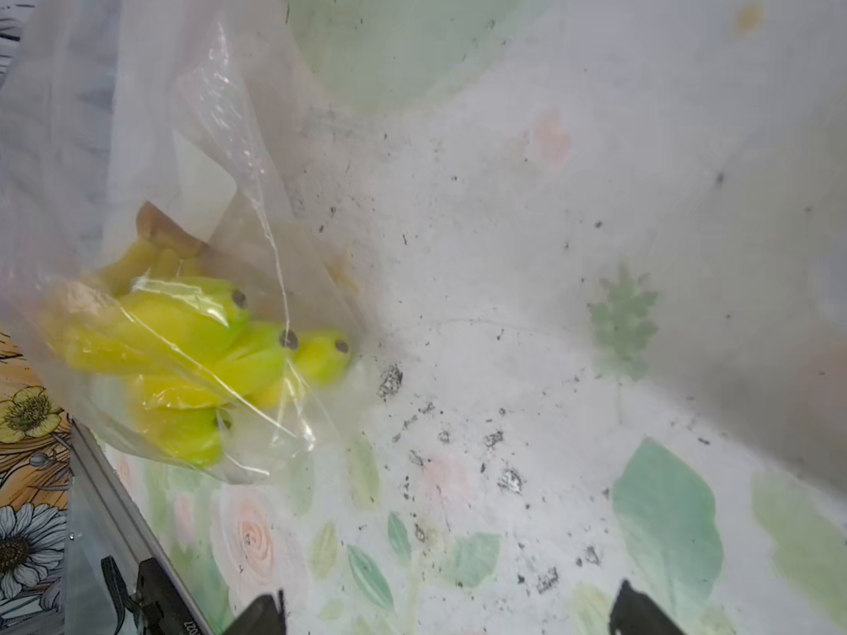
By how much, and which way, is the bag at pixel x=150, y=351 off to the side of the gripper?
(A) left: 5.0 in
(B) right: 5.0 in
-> A
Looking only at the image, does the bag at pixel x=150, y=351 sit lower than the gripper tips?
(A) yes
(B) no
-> B
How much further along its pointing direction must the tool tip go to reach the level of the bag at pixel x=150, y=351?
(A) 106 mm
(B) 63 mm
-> A
